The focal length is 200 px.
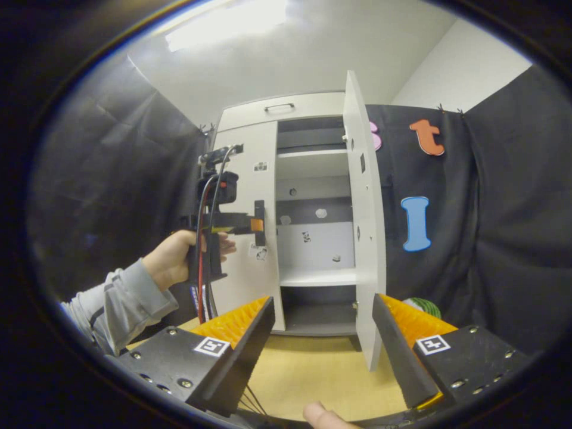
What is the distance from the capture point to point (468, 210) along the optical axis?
68.1 cm

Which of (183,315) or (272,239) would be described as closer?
(272,239)

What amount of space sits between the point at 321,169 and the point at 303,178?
0.503 feet

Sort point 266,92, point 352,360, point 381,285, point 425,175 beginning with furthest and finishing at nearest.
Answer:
point 266,92
point 425,175
point 352,360
point 381,285

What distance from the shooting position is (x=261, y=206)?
0.56 metres

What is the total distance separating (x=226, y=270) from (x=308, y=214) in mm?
453

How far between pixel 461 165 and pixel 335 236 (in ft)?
2.80

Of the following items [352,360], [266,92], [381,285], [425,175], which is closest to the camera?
[381,285]

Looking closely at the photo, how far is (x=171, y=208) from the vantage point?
0.95m

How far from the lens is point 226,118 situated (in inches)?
27.33

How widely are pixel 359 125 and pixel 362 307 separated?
1.640 feet

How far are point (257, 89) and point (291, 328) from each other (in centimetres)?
254.9

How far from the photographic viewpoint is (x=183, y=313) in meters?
0.83

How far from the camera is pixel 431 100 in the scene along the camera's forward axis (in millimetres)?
1028

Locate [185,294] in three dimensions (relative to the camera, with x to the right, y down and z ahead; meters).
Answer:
(-0.596, 0.495, 0.894)

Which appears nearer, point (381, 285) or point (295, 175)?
point (381, 285)

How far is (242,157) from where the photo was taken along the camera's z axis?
2.097 ft

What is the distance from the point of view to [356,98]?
13.03 inches

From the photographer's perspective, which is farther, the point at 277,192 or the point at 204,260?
the point at 277,192

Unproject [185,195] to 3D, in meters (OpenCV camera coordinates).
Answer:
(-0.618, -0.133, 1.048)

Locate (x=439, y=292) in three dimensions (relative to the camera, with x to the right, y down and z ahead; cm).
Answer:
(86.2, 52.7, 75.4)

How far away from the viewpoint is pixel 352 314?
2.103ft

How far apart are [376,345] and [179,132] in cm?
138.1
